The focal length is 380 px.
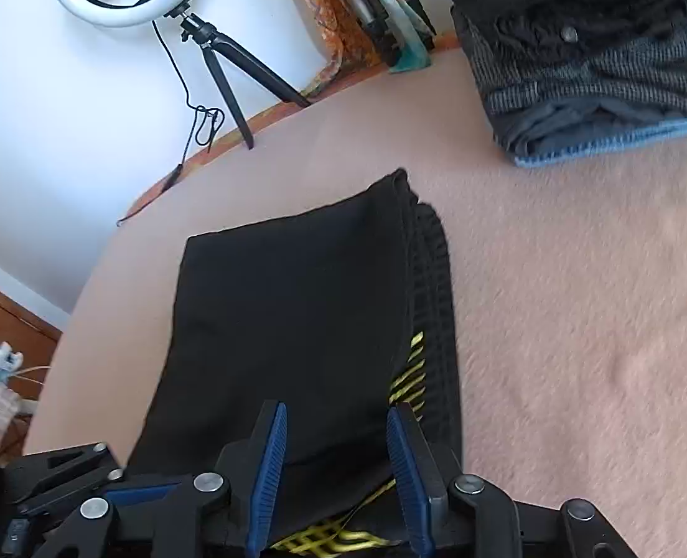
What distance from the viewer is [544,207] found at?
197 mm

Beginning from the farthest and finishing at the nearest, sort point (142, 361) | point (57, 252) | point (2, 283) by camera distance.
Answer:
point (2, 283) > point (57, 252) > point (142, 361)

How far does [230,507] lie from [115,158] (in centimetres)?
83.4

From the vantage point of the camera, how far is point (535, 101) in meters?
0.179

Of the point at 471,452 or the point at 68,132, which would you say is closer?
the point at 471,452

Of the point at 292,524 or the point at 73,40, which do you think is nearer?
the point at 292,524

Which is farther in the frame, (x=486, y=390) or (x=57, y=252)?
(x=57, y=252)

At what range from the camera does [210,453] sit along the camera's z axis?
213mm

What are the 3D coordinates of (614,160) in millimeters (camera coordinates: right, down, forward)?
(166, -76, 185)

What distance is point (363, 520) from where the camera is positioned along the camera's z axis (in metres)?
0.128

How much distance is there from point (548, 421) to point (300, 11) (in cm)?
53.3

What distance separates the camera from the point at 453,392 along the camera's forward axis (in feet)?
0.534

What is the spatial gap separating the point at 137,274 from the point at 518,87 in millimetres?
498

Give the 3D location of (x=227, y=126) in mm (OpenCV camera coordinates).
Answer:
(-187, -253, 575)

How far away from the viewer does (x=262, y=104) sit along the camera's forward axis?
1.849ft

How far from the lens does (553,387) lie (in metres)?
0.143

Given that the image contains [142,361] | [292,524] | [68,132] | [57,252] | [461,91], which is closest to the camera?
[292,524]

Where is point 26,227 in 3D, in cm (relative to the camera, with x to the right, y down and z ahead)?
(-103.9, -19.8, 93.7)

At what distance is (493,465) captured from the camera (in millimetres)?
139

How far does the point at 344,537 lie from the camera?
130 mm

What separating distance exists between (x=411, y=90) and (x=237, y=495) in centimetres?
37.8

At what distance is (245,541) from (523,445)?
12.3 centimetres

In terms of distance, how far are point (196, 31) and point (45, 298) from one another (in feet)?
5.386
